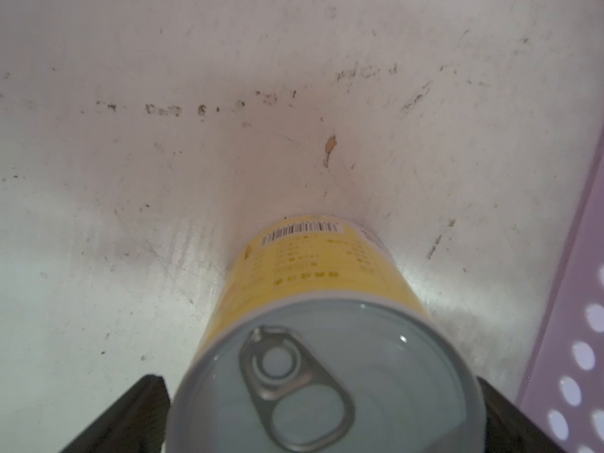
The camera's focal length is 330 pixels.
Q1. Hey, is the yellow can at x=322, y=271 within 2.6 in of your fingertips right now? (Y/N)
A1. Y

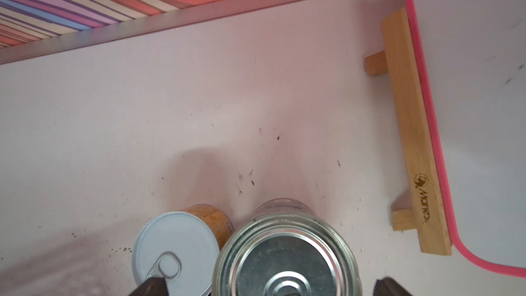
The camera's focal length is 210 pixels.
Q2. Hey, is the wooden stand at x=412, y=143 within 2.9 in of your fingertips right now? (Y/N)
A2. N

